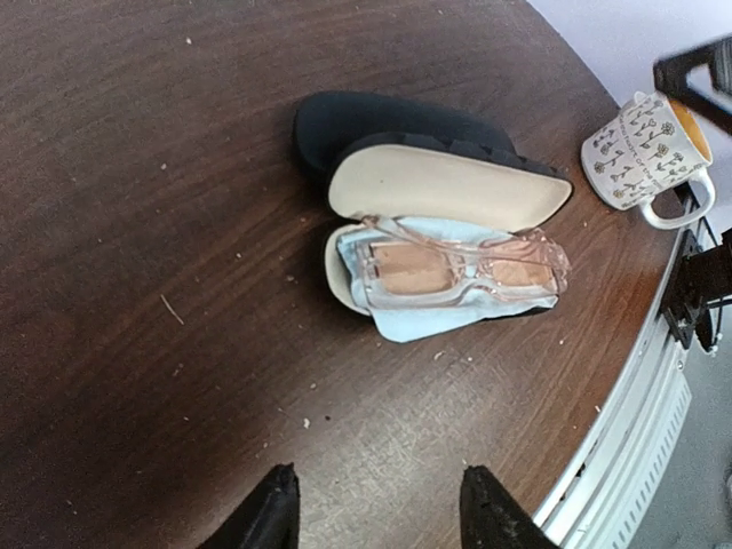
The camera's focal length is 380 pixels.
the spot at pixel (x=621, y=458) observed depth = 10 inches
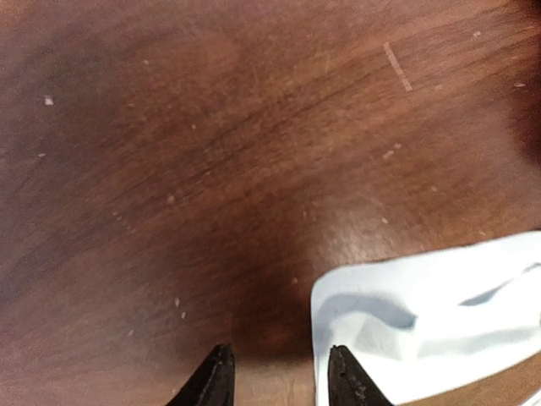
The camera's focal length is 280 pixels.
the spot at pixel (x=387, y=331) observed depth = 4 inches
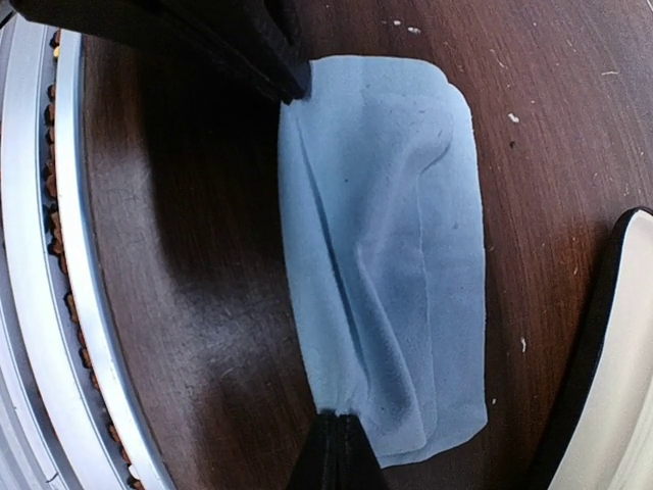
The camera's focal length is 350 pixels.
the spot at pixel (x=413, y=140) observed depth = 4 inches
